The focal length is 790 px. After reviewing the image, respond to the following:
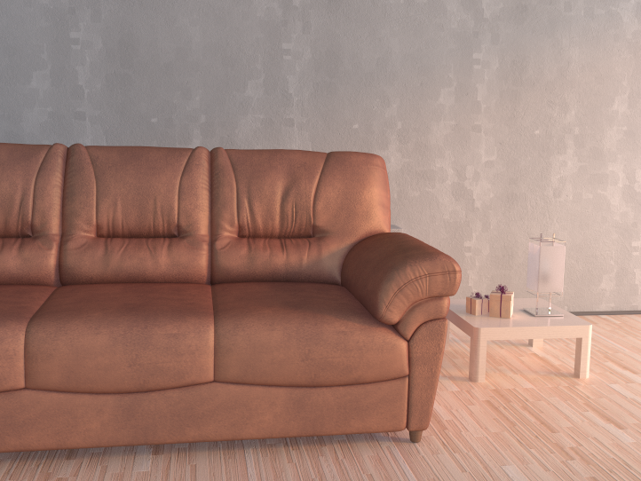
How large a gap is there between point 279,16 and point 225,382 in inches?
88.1

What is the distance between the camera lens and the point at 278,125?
164 inches

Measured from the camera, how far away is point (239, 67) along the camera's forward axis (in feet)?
13.4

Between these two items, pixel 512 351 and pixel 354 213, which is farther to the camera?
pixel 512 351

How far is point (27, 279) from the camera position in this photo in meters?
2.97

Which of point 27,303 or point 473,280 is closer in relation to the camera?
point 27,303

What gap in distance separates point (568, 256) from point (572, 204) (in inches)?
11.9

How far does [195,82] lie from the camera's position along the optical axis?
407 centimetres

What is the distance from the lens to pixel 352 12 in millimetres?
4141

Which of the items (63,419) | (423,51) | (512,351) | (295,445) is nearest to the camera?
(63,419)

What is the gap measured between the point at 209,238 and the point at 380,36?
1.68 meters

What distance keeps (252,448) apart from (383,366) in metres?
0.51

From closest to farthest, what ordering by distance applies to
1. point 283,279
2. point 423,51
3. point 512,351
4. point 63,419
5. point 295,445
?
point 63,419 → point 295,445 → point 283,279 → point 512,351 → point 423,51

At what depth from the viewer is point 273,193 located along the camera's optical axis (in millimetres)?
3184

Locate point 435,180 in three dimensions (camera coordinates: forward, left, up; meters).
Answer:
(4.35, -0.64, 0.33)

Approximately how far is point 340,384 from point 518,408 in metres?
0.85

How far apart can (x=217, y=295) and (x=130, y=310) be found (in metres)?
0.37

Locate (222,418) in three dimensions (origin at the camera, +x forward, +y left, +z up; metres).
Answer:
(2.54, 0.31, -0.57)

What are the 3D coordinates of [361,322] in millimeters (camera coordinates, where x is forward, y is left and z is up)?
(2599, -137, -270)

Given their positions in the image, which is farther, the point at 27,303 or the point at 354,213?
the point at 354,213

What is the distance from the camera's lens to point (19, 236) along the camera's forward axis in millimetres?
3084

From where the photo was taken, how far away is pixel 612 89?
4.43m

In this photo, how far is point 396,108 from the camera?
425 cm
